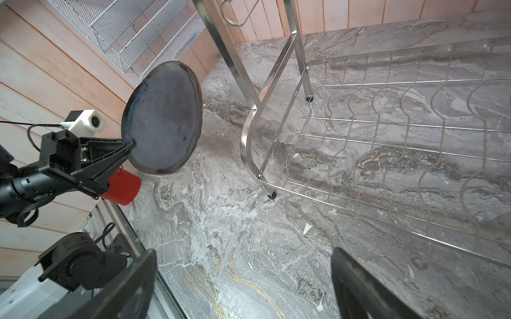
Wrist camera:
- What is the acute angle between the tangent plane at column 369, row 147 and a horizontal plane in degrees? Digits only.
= 1
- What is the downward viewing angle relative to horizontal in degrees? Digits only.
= 51
